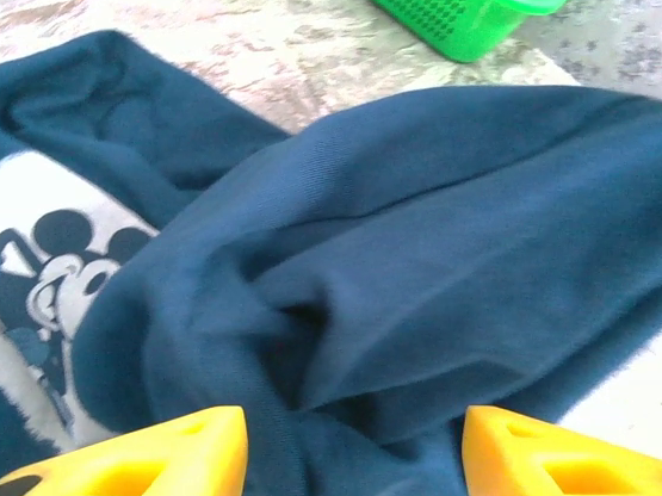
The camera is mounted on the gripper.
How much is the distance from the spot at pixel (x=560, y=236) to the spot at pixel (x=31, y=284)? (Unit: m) Somewhere around 0.229 m.
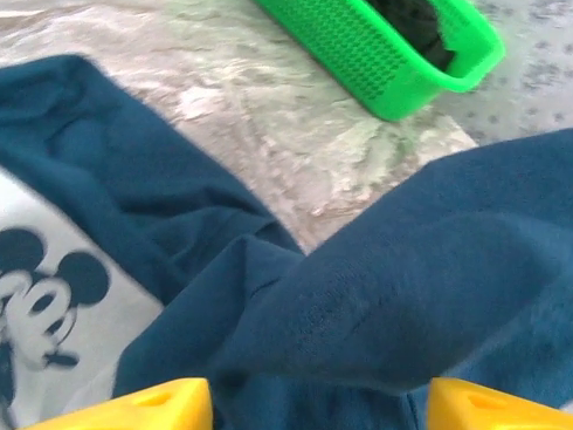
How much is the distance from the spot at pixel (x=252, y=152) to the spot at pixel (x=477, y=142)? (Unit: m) Somewhere around 0.427 m.
